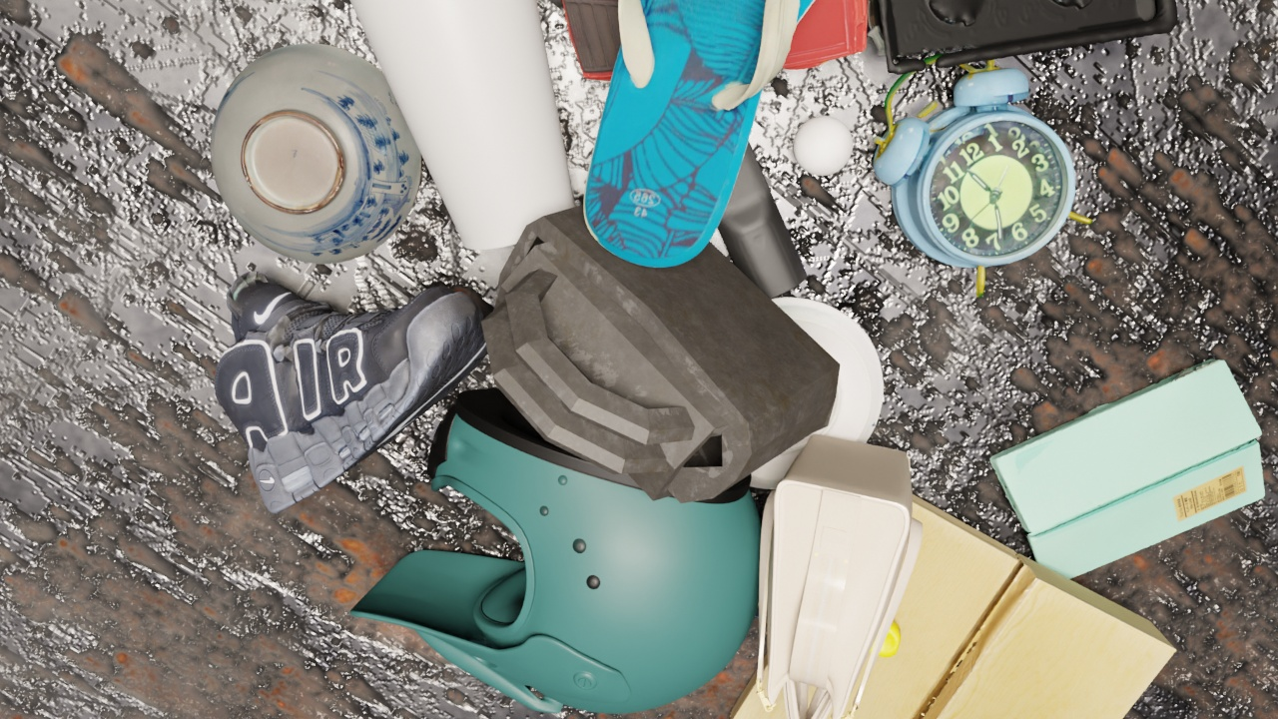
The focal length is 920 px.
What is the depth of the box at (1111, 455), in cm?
71.6
